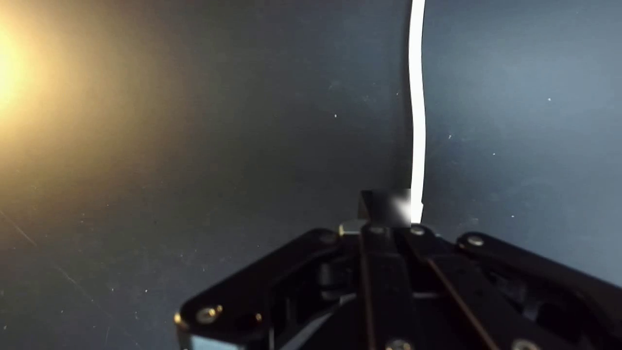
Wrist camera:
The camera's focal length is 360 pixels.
### What's the distance to the surface at (179, 178) from the camera position (millimetres)?
367

### I need the actual distance from the surface at (468, 307) to the surface at (125, 266), not the on-screen one. Report lengths in millimetres.
405

### Which has the larger depth value, the surface at (270, 166) or the surface at (54, 234)?
surface at (54, 234)

